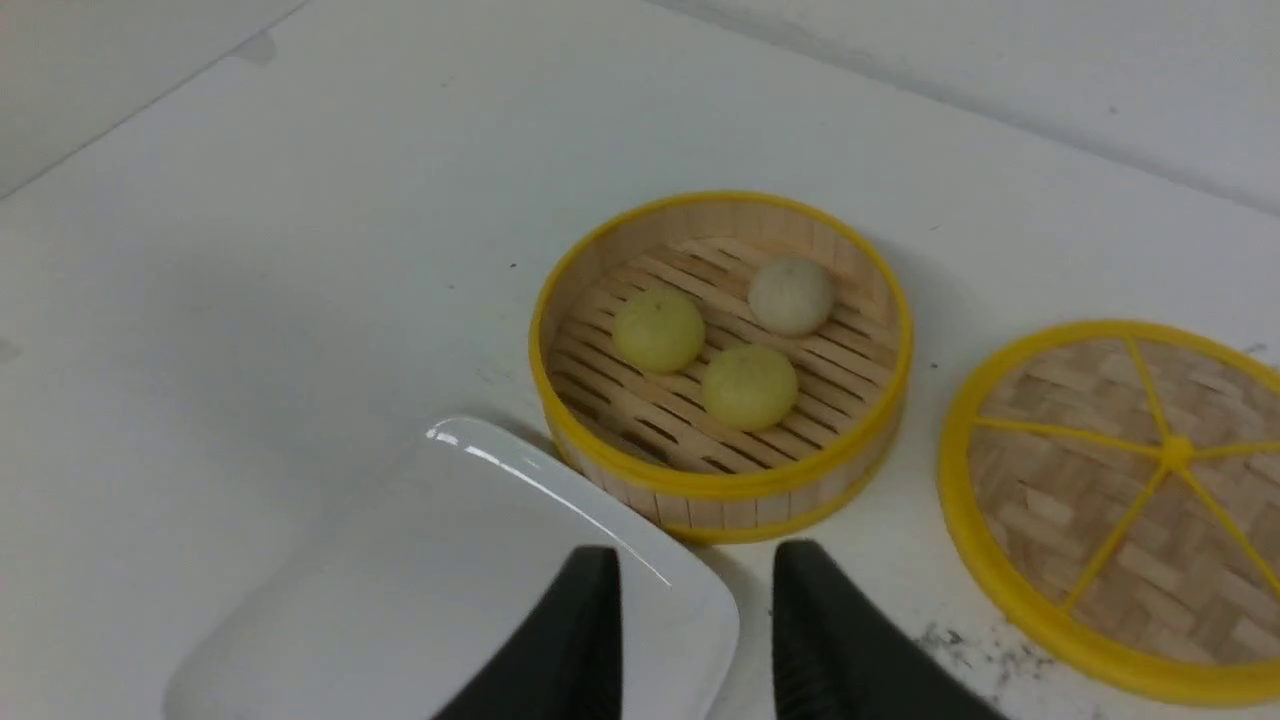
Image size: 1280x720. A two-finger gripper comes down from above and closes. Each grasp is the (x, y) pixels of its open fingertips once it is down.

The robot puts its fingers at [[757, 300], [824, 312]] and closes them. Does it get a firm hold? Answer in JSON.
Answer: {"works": false, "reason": "too_narrow"}

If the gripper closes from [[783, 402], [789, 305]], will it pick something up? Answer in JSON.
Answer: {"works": false, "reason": "finger_hits_object"}

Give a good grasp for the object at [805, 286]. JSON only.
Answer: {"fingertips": [[732, 309], [850, 310]]}

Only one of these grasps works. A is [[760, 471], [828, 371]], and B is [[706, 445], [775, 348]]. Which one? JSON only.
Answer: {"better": "B", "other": "slips"}

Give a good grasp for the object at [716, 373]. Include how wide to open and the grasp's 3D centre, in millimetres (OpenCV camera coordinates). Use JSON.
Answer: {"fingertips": [[686, 401], [814, 396]], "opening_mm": 74, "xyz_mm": [53, 13, 524]}

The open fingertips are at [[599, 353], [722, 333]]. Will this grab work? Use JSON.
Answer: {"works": true}

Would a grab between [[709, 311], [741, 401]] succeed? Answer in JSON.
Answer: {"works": false, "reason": "slips"}

